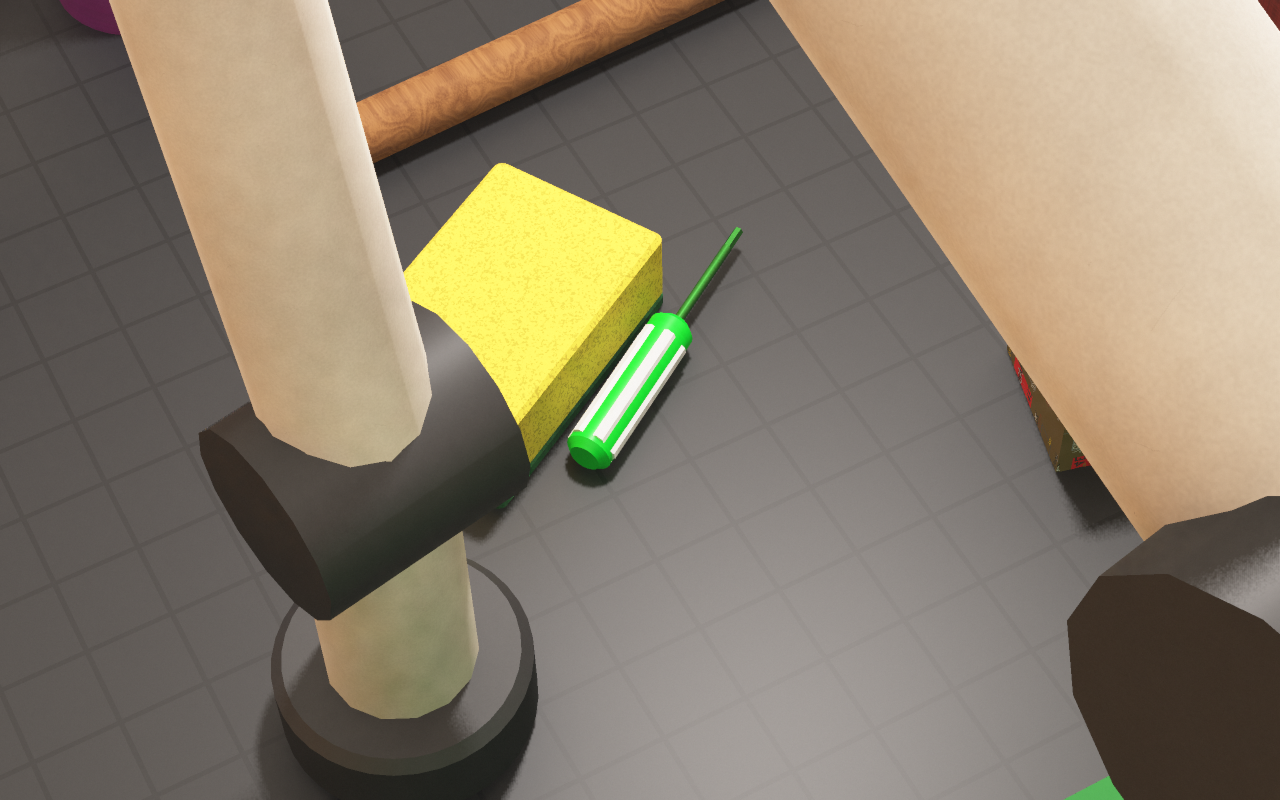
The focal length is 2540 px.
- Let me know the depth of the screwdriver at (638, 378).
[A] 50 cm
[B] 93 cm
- B
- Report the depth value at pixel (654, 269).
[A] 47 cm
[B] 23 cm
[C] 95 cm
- C
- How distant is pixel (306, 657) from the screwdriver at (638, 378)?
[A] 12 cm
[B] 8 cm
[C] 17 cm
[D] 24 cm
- C
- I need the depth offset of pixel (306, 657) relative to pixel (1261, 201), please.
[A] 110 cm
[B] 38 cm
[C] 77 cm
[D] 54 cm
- D
